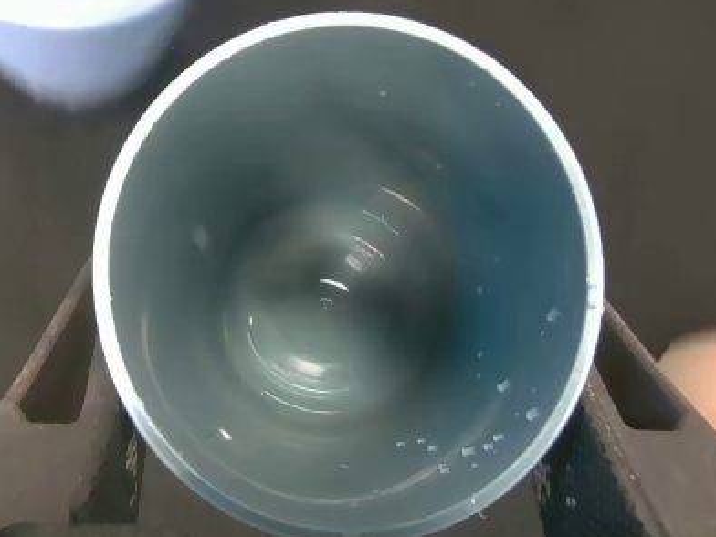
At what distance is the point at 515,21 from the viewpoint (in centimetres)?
28.8

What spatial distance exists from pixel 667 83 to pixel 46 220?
307 mm

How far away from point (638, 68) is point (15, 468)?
1.095 ft

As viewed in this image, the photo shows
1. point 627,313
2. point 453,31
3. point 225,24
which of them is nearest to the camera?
point 225,24

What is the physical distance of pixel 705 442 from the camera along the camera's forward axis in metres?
0.082

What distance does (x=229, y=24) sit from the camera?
0.231 meters

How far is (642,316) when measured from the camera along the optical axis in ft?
1.021

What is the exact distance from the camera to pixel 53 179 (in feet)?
0.667

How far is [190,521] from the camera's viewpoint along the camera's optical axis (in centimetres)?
21.8

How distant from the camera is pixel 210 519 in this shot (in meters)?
0.222

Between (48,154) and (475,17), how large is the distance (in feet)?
0.643

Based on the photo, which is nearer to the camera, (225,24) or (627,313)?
(225,24)

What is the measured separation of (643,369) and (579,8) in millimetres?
264

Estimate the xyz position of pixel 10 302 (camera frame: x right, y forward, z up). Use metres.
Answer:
(-0.123, 0.196, -0.012)

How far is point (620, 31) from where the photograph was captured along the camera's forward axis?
0.313m

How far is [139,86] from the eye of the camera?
8.45 inches

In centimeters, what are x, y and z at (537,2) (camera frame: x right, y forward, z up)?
(8.5, 29.3, 12.7)

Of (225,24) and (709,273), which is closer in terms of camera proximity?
(225,24)

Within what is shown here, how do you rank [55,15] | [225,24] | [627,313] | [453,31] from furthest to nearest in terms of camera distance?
1. [627,313]
2. [453,31]
3. [225,24]
4. [55,15]

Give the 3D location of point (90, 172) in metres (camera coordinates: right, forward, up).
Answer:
(-0.099, 0.208, 0.035)

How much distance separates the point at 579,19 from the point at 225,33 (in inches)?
7.02

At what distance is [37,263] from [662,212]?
0.964 feet

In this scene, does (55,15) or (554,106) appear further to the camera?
(554,106)
